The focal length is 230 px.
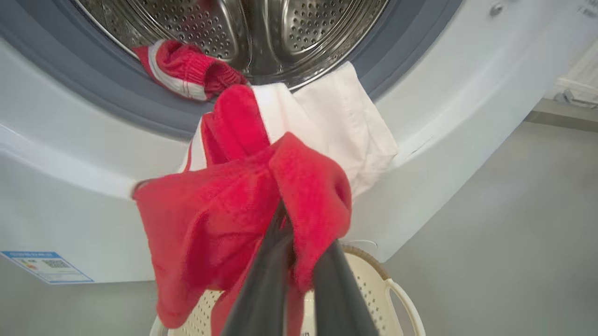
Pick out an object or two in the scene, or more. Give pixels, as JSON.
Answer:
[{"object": "blue sticker", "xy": [46, 267]}]

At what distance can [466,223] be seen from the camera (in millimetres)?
610

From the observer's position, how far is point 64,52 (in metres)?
0.16

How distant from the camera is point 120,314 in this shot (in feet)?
1.18

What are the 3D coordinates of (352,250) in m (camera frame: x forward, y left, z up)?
(0.339, -0.081, -0.133)

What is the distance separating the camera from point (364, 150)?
176mm

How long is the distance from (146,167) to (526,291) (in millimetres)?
782

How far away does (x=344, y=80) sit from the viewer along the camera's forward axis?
0.16 m

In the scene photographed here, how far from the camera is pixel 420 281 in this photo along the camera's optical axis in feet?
1.56

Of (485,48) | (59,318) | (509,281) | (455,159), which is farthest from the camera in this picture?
(509,281)

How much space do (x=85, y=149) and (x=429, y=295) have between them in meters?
0.60

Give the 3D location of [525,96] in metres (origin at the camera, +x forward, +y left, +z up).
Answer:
(0.197, -0.205, 0.059)

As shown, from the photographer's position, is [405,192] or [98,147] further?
[405,192]

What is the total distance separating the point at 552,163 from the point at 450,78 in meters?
1.15

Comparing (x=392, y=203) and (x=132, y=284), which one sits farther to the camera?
(x=132, y=284)

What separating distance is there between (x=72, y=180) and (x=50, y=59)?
11.4 centimetres

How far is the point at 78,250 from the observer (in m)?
0.29

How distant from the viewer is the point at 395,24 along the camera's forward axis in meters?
0.17
